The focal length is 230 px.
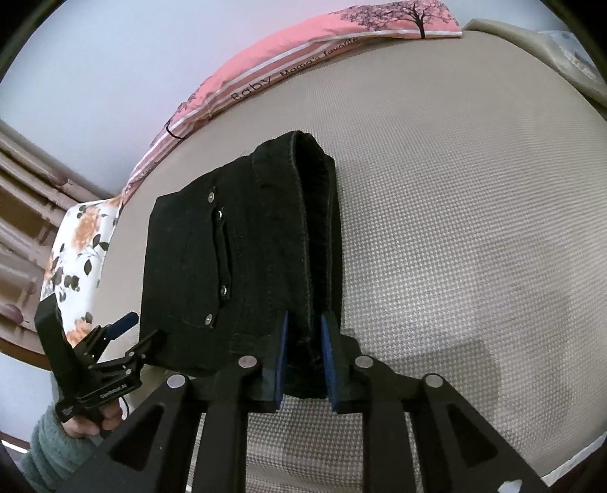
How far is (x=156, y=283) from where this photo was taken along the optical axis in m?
0.244

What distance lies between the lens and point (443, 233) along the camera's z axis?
0.464ft

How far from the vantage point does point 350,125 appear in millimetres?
226

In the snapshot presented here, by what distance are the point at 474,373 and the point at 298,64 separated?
0.492 meters

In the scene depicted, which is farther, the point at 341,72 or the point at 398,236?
the point at 341,72

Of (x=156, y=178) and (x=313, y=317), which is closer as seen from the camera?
(x=313, y=317)

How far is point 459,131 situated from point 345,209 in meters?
0.141

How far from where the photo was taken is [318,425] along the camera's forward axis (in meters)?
0.129

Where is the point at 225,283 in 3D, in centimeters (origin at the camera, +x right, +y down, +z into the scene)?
(-5.9, 2.1, 17.5)

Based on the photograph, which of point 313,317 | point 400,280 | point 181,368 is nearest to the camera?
point 313,317

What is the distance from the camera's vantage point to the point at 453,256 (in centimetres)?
13.3

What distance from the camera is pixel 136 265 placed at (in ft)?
1.244

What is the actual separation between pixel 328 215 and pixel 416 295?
8.1 centimetres

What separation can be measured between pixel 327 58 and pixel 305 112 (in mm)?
183

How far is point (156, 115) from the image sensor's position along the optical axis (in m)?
0.574

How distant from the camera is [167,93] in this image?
507mm

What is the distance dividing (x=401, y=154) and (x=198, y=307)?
227 mm

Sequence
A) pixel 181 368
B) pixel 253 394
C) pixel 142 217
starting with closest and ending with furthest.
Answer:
pixel 253 394 < pixel 181 368 < pixel 142 217

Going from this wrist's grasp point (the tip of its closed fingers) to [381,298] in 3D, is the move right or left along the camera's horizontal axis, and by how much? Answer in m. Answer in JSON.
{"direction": "right", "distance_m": 0.053}

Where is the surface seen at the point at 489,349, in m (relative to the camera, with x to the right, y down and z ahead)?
(0.115, 0.057, 0.100)

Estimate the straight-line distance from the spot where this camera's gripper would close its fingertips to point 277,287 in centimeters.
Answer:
2.6

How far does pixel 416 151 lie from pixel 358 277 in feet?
0.408

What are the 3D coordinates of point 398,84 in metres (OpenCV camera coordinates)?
(0.123, -0.215, 0.217)

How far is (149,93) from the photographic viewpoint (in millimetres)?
489

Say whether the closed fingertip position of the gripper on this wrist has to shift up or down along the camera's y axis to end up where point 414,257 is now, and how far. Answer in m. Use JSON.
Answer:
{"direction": "up", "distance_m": 0.035}

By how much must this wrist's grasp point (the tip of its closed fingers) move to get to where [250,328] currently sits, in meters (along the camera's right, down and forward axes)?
(-0.035, 0.012, 0.021)
